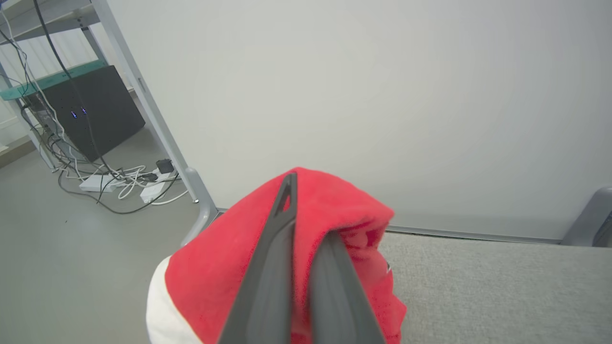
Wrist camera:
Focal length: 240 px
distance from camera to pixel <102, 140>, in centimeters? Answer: Approximately 136.9 cm
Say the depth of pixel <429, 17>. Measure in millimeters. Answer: Approximately 333 mm
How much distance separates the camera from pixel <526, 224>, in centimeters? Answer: Approximately 48.1 cm
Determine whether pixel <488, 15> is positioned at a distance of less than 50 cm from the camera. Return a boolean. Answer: True
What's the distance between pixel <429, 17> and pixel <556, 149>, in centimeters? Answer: Approximately 31.7 cm
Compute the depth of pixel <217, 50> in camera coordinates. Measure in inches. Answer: Approximately 18.0 in
